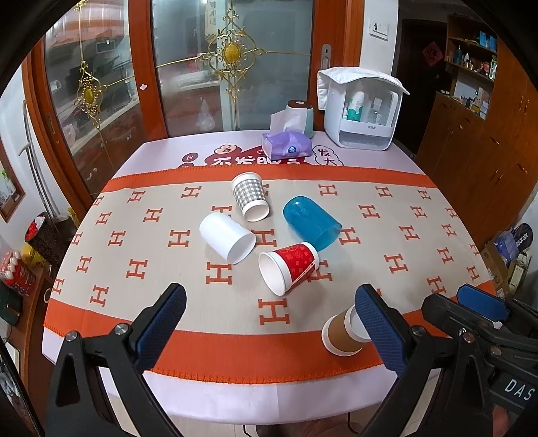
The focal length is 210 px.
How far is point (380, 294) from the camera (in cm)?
31.7
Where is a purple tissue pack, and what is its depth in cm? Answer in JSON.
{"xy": [286, 145], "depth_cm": 57.3}
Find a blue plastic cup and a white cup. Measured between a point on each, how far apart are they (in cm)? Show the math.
Blue plastic cup: pixel (312, 223), depth ~ 35.4 cm
White cup: pixel (230, 240), depth ~ 32.7 cm
Difference in the image plane ~ 14.0 cm
Depth difference = 35.4 - 32.7 = 2.7 cm
Total distance = sqrt(difference in the image plane**2 + depth difference**2) = sqrt(14.0**2 + 2.7**2) = 14.3 cm
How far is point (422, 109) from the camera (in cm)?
177.4
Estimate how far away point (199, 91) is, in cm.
65.7
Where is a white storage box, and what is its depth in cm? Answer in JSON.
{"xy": [339, 84], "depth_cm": 51.7}
